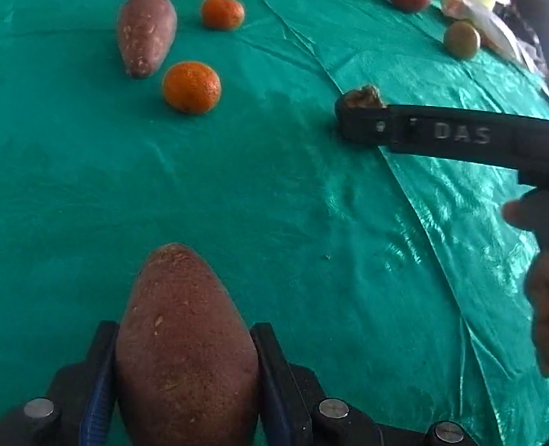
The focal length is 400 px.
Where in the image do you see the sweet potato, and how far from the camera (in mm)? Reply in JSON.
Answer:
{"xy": [188, 391], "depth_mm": 81}

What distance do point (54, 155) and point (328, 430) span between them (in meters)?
0.17

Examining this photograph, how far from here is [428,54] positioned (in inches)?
15.82

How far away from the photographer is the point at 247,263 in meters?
0.16

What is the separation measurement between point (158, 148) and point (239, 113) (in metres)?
0.06

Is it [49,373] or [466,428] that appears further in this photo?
[466,428]

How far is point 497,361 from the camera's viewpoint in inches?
6.96

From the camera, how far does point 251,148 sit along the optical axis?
0.21 metres

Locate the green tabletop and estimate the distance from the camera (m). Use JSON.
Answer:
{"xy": [59, 191], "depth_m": 0.155}

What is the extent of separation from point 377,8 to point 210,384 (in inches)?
20.35

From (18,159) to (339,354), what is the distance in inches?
6.66

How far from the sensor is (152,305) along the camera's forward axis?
3.81 inches

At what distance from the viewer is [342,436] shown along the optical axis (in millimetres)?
71

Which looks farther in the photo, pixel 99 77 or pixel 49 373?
pixel 99 77

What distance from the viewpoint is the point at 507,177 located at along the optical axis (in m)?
0.29

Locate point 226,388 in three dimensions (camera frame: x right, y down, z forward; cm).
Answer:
(-1.0, 3.8, 8.5)

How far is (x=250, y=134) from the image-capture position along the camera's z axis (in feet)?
0.70

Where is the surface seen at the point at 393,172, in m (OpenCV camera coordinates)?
(0.074, -0.030, 0.234)

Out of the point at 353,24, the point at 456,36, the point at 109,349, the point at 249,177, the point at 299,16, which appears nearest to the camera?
the point at 109,349
